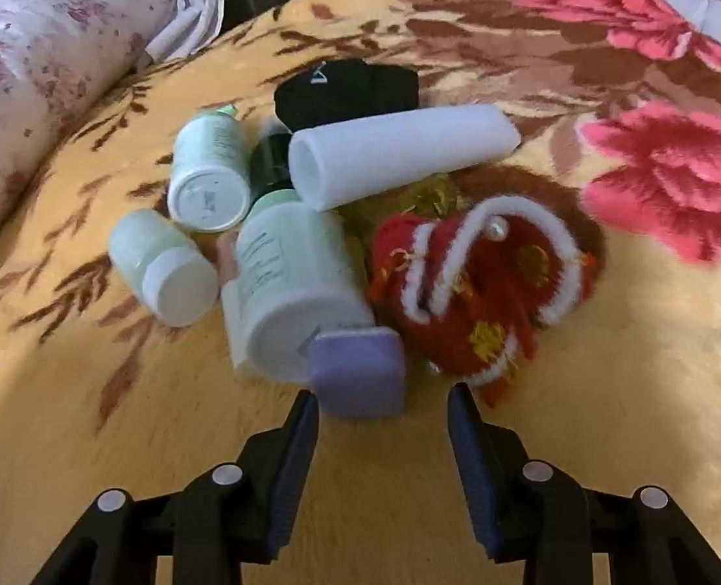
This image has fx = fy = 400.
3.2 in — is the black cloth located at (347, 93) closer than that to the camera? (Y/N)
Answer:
N
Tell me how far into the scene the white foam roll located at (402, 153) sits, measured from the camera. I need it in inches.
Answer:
5.9
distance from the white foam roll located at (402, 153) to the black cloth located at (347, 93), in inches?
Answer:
2.7
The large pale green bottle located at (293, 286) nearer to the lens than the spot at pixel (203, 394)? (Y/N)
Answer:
Y
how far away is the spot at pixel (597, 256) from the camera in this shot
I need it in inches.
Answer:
6.1
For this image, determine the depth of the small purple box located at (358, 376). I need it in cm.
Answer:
12.4
